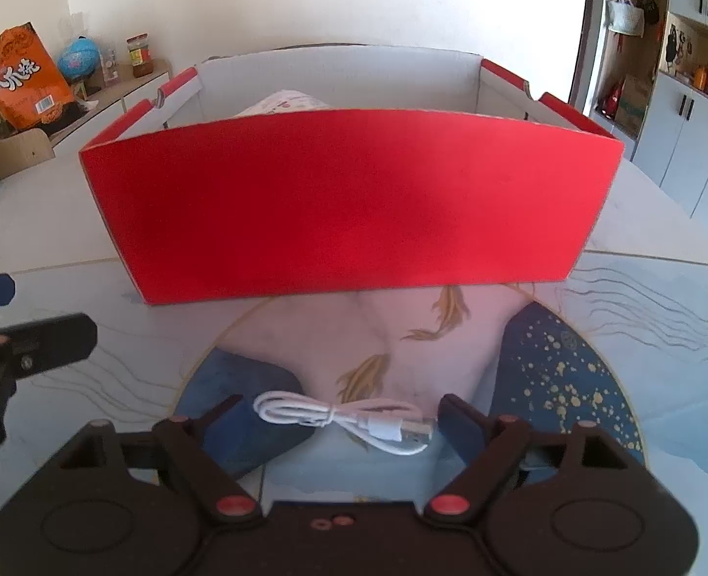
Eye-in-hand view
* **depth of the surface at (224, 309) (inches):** 7.9
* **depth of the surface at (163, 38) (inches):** 31.6
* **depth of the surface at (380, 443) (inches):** 5.6
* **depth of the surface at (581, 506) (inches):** 1.9
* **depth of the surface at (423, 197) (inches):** 6.5
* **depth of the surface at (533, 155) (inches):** 5.9
